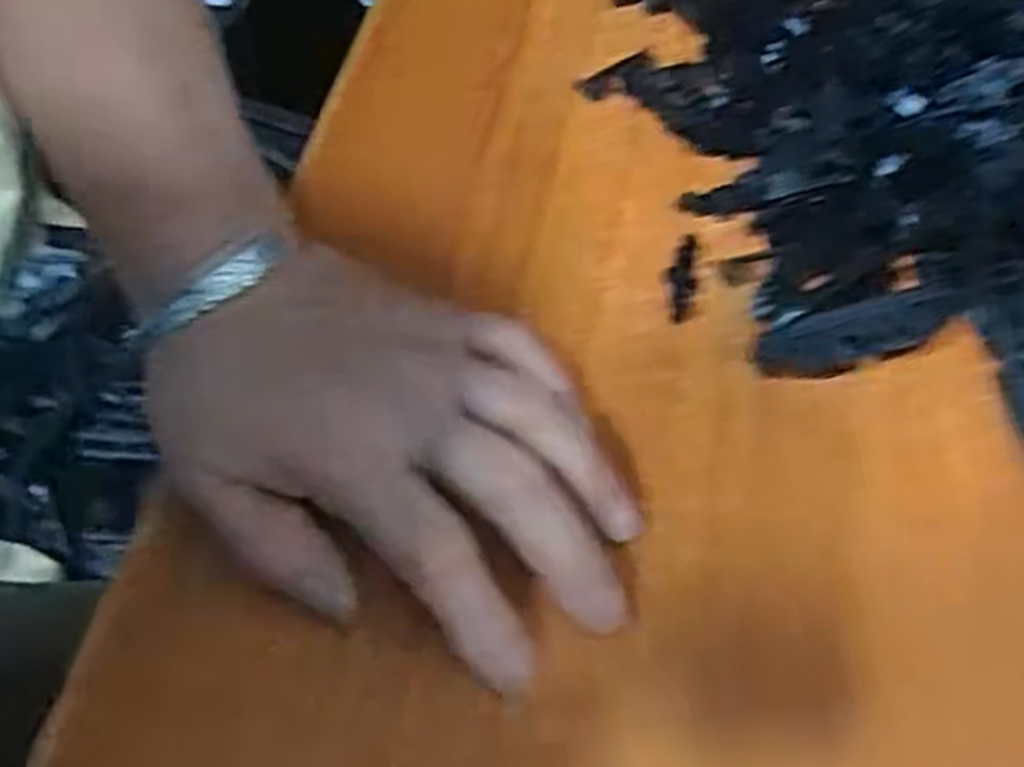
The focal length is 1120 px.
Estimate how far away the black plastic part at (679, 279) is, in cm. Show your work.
Edges: (682, 238), (683, 322)
Real span ≈ 3.0 cm
Span in pixels = √((683 - 682)² + (322 - 238)²) = 84 px
Distance = focal length · real span / span in pixels = 1120 · 3.0 / 84 = 40.0 cm
